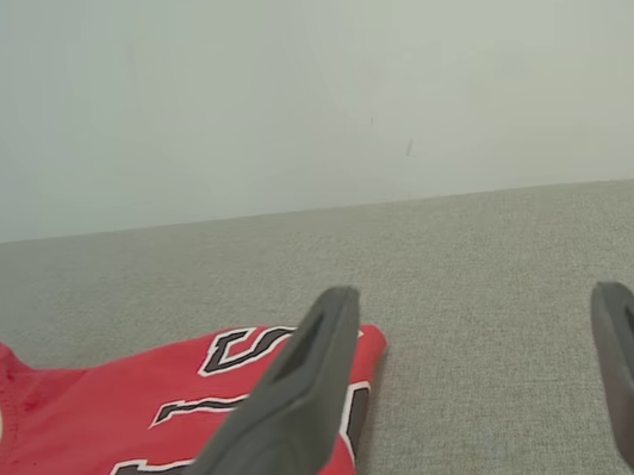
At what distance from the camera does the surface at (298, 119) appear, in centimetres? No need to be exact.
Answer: About 65 centimetres from the camera.
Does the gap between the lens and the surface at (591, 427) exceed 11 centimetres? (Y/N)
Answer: Y
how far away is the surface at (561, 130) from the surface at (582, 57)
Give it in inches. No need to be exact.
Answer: Somewhere around 3 inches.
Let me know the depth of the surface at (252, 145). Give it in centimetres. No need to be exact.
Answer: Somewhere near 68 centimetres.
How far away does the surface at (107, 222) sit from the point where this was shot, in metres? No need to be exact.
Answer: I'd estimate 0.78 metres.
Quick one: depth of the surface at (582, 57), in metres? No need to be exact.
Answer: 0.53 metres, roughly.
